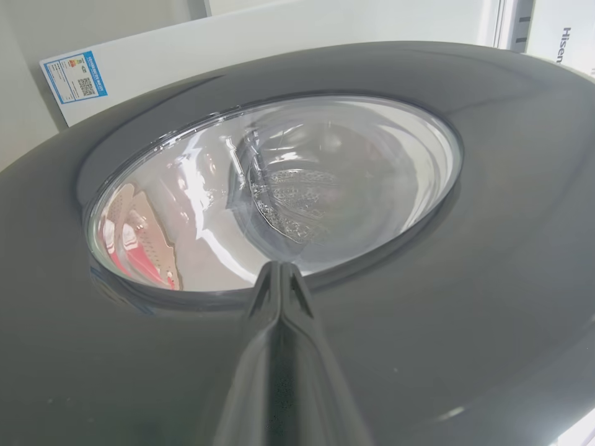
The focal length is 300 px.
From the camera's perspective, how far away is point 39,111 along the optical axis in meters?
0.481

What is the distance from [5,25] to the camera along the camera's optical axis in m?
0.432

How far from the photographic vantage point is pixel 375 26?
0.324m

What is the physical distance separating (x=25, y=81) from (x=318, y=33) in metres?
0.491

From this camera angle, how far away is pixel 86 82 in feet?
1.493

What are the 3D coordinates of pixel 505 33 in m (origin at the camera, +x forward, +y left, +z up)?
(0.309, -0.205, 0.187)

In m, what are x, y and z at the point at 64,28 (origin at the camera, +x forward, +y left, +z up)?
(0.436, 0.357, 0.301)

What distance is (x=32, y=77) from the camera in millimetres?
463

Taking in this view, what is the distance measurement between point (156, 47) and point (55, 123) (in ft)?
0.831

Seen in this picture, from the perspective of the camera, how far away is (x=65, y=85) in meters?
0.463

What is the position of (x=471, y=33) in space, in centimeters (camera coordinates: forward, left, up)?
(31.3, -17.3, 18.9)

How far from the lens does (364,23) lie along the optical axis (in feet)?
1.064

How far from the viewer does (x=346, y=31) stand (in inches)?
13.02

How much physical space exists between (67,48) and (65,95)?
7.2 cm

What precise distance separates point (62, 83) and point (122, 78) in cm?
11.6

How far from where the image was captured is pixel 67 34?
1.440ft
